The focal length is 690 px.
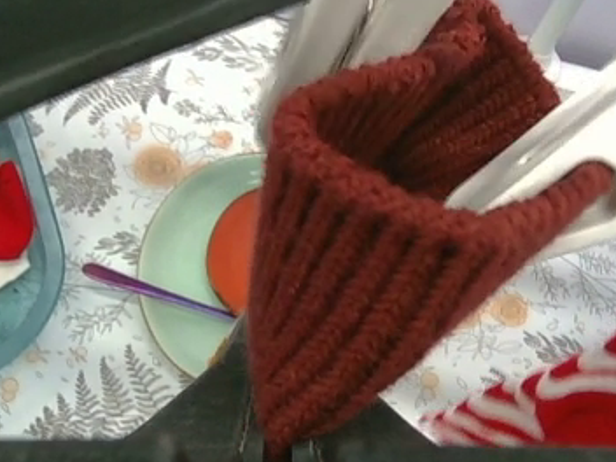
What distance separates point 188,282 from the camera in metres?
0.501

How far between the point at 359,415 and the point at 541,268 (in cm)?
50.2

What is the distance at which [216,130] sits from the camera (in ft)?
1.904

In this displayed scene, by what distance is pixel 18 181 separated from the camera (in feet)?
1.617

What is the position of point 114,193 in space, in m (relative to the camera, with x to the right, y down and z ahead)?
(-0.154, -0.030, 0.545)

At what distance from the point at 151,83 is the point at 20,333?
0.834 feet

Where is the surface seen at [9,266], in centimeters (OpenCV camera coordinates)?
(-21.7, 2.6, 49.3)

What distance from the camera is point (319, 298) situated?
0.077 meters

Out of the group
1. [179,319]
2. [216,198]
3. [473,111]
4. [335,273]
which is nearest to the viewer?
[335,273]

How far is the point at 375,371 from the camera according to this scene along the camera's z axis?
0.080 meters

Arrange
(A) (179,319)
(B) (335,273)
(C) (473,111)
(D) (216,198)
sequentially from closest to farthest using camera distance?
1. (B) (335,273)
2. (C) (473,111)
3. (A) (179,319)
4. (D) (216,198)

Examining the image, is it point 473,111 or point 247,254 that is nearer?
point 473,111

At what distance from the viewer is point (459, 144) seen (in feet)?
0.343

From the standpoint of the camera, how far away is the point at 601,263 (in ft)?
1.841

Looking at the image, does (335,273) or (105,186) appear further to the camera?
(105,186)

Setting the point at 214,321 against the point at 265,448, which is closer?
the point at 265,448

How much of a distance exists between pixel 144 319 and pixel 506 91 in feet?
1.434

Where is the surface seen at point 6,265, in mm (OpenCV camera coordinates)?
(-220, 25, 493)

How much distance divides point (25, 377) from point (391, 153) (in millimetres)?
441

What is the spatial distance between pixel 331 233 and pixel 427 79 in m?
0.034

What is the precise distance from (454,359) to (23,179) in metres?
0.343

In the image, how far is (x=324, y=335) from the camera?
0.260 ft

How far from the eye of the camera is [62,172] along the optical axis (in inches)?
21.57
